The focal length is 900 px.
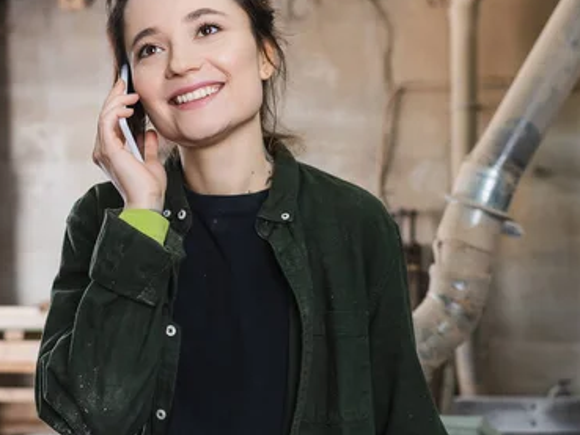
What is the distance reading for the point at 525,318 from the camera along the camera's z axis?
7.13 ft

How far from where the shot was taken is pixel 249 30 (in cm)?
106

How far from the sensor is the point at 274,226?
39.7 inches

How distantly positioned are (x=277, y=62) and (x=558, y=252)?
1240 millimetres

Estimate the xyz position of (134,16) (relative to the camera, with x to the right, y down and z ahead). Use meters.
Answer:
(-0.18, -0.23, 1.04)

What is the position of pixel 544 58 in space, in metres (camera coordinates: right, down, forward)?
(0.61, -0.38, 2.13)

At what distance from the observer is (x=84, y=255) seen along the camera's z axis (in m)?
1.01

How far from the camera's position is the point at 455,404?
7.07 feet

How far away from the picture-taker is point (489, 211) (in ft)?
6.97

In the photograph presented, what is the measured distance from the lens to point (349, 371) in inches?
38.7

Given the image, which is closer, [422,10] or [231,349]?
[231,349]

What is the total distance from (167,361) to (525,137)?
1.40 m

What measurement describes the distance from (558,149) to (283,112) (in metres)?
0.67

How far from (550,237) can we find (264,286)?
4.37 feet

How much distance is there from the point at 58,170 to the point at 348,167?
73 centimetres

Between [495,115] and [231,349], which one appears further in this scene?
[495,115]

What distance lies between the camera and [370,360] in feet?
3.33

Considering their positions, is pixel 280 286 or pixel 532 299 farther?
pixel 532 299

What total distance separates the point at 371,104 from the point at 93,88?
2.36ft

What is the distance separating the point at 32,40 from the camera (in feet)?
7.83

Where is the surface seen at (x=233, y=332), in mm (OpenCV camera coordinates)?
(-62, 126, 999)
